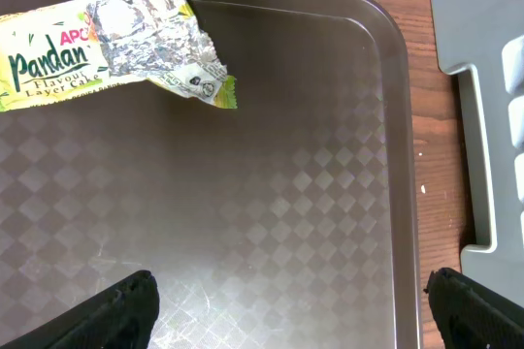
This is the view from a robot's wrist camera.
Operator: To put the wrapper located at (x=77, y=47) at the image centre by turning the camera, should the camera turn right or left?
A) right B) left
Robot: B)
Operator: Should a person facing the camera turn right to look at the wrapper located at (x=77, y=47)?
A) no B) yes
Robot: B)
